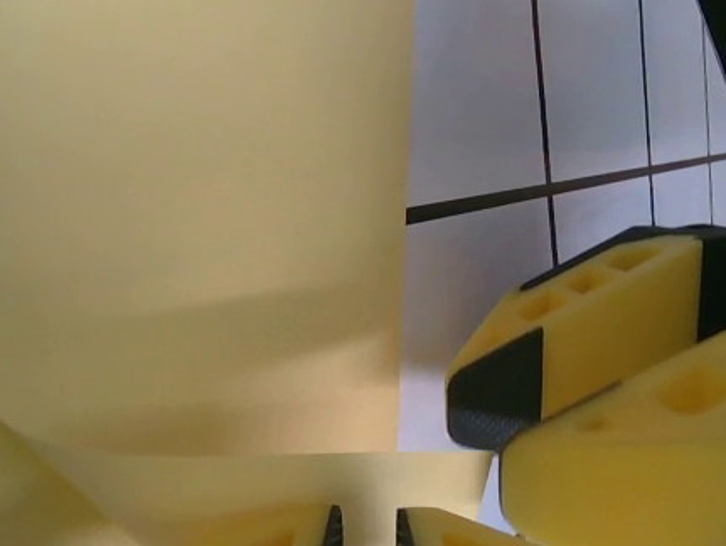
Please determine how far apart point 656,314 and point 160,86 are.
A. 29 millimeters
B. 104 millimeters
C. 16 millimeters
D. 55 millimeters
B

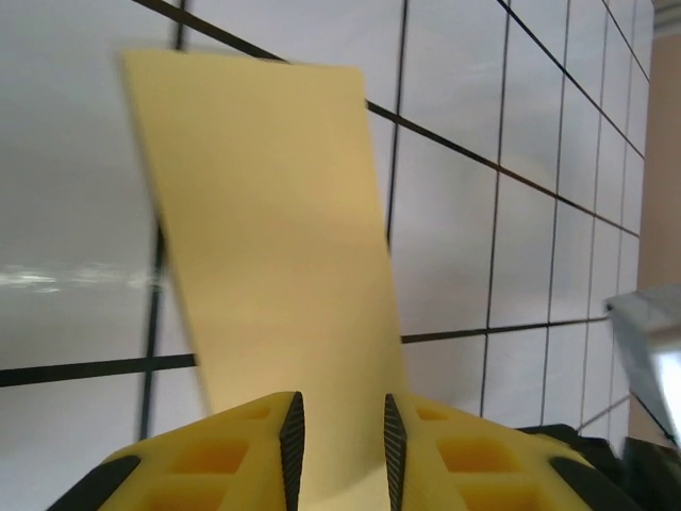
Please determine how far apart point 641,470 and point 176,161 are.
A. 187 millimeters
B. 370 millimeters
A

